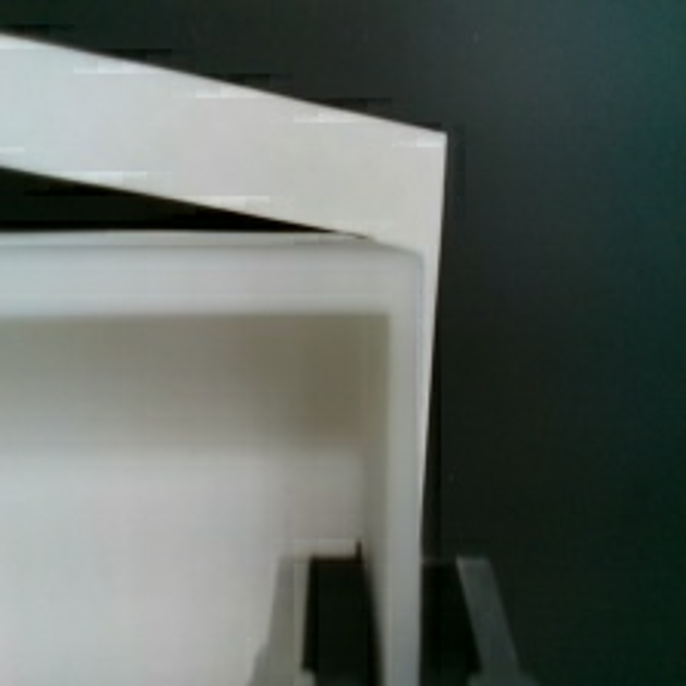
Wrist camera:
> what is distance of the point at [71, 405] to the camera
About 0.106 m from the camera.
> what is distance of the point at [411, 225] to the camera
About 0.148 m from the camera.
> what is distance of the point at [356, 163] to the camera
About 0.145 m from the camera.
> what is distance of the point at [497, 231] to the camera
About 0.183 m from the camera.
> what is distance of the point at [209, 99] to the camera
About 0.139 m from the camera.
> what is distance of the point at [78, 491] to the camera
About 0.106 m from the camera.
